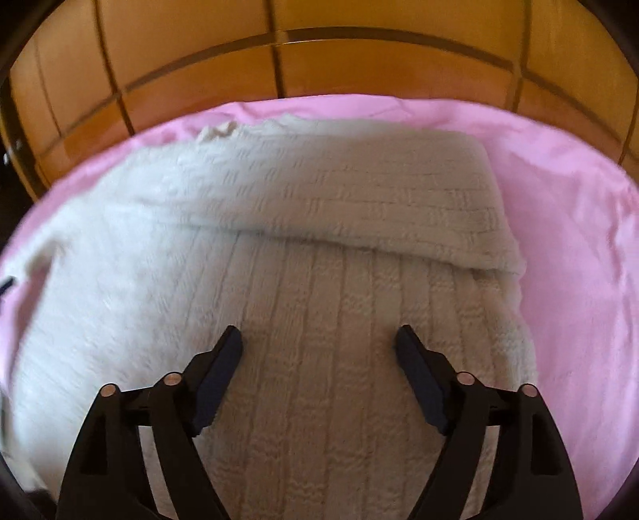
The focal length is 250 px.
Question: Camera distance of the point at (360, 59) (mm)? No need to be exact.
Answer: 268 millimeters

Question: Where along the depth axis is the point at (380, 306), counting from the camera (mm)? No need to be exact.
Answer: 128 millimeters

Question: Which is at a greater distance from the camera, the point at (279, 477) or the point at (252, 186)?
Answer: The point at (252, 186)

Question: Kindly provide the distance between the point at (252, 186) and the point at (380, 306). Use mm. No need to be exact.
Answer: 126 millimeters

Question: If you measured straight from the point at (291, 407) to the point at (375, 58) with a ruler, what would you get (mm)? No need to be exact.
Answer: 419 millimeters

Question: The point at (296, 242) from the point at (360, 59), distance (mm)? No need to be exact.
Answer: 325 millimeters

Question: The point at (296, 242) and the point at (291, 407): which is further from the camera?
Answer: The point at (296, 242)

Question: What distance is the point at (375, 58) from the camera at (mm)? No need to be exact.
Answer: 261 millimeters

